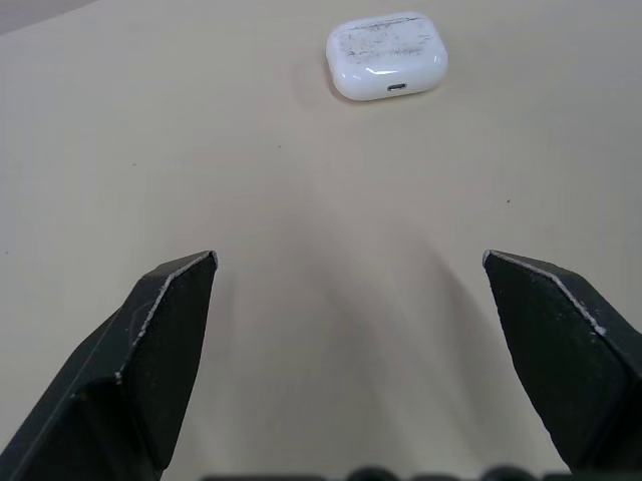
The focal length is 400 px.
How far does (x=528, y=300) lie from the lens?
8.1cm

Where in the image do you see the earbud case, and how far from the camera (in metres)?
[386, 55], 0.158 metres

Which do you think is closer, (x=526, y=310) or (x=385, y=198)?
(x=526, y=310)

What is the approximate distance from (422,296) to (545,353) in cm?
4.6

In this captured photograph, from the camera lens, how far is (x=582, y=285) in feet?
0.233

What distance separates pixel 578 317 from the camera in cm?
6.6

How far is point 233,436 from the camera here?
8.3 cm

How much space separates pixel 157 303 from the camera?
0.068m

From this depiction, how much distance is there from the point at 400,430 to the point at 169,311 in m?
0.067

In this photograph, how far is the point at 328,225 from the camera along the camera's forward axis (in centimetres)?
13.4

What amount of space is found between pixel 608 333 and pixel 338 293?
7.2 centimetres

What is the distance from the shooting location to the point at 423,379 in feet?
0.353

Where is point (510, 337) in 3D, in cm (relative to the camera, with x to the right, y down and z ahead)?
(4.2, 2.1, 8.8)

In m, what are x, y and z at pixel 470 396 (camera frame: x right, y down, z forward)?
(0.039, 0.041, 0.104)

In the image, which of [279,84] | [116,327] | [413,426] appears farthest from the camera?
[279,84]

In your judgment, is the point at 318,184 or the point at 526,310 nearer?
the point at 526,310

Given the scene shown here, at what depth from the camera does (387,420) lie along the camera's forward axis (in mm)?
102

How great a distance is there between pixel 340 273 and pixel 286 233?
23mm
